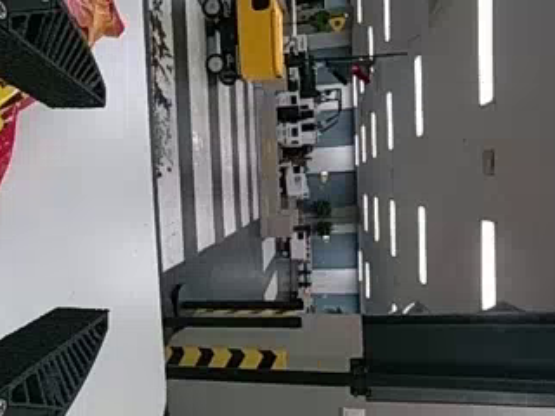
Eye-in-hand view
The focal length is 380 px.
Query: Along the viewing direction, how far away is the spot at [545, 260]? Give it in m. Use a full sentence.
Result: Along the camera's viewing axis, the spot at [545, 260] is 3.004 m out.
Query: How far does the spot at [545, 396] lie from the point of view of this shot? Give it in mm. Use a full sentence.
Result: The z-distance from the camera to the spot at [545, 396] is 1396 mm.
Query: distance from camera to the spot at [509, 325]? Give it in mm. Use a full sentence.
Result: From where the picture was taken, the spot at [509, 325] is about 1454 mm away.
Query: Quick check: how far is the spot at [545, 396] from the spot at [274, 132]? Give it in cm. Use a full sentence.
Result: Measured in 3D, the distance from the spot at [545, 396] to the spot at [274, 132] is 663.5 cm.
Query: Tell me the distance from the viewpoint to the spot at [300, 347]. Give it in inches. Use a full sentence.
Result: The spot at [300, 347] is at a depth of 92.3 in.
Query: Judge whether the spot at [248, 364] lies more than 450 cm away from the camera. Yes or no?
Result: No.
